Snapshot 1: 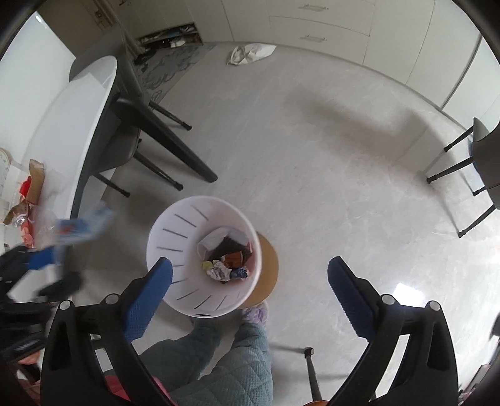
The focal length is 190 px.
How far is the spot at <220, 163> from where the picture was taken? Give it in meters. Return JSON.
{"value_m": 1.026}

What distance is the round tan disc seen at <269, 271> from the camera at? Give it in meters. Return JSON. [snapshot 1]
{"value_m": 0.599}

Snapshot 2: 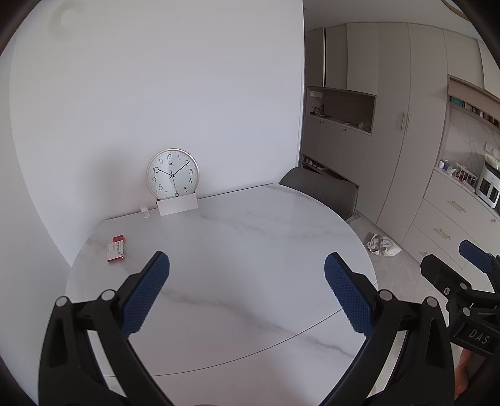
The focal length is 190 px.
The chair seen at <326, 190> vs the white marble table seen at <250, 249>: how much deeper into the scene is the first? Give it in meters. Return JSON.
{"value_m": 0.307}

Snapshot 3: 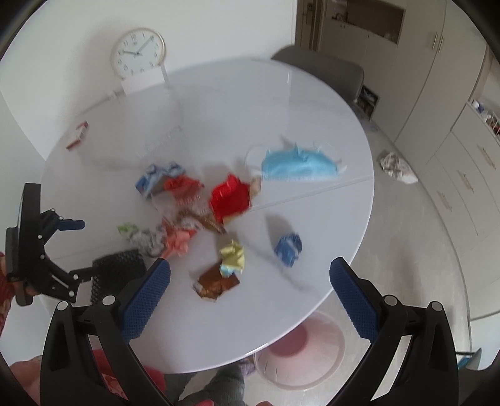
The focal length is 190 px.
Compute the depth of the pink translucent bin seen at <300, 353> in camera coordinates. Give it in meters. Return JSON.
{"value_m": 0.545}

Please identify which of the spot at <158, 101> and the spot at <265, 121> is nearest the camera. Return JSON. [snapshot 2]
{"value": "spot at <158, 101>"}

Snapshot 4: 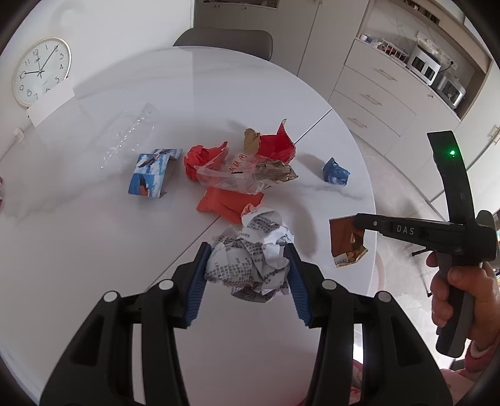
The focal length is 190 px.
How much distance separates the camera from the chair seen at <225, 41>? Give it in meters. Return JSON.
{"value_m": 0.639}

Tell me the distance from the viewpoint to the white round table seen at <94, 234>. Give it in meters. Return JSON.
{"value_m": 0.205}

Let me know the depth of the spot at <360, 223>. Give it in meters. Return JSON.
{"value_m": 0.195}

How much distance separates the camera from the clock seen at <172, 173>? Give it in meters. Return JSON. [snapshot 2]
{"value_m": 0.863}

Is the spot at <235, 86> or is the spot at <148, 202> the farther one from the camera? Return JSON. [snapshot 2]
{"value": "spot at <148, 202>"}

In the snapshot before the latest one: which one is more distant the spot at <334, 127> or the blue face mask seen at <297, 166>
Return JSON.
{"value": "spot at <334, 127>"}

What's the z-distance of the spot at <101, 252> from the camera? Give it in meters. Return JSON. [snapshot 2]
{"value_m": 0.652}

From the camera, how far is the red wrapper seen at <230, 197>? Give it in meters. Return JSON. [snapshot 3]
{"value_m": 0.296}

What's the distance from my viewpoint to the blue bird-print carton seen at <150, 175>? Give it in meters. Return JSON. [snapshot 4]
{"value_m": 0.230}

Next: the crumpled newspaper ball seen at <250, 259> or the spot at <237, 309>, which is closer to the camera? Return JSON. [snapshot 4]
{"value": "crumpled newspaper ball seen at <250, 259>"}

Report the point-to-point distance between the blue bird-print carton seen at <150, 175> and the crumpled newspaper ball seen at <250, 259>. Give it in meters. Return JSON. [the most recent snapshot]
{"value_m": 0.192}

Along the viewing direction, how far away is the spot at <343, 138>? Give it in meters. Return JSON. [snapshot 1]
{"value_m": 0.943}

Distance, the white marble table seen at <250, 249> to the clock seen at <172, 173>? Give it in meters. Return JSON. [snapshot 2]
{"value_m": 0.508}

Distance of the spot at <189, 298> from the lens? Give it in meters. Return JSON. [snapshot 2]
{"value_m": 0.529}

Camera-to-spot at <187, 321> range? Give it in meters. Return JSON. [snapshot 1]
{"value_m": 0.816}

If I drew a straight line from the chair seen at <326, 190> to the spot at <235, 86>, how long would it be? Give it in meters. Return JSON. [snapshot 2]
{"value_m": 0.726}

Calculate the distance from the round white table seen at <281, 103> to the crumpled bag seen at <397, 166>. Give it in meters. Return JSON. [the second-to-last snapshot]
{"value_m": 1.402}

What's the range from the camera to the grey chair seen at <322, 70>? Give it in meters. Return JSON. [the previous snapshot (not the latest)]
{"value_m": 0.640}

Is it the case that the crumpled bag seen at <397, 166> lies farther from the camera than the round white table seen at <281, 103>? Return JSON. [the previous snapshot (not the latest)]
{"value": true}

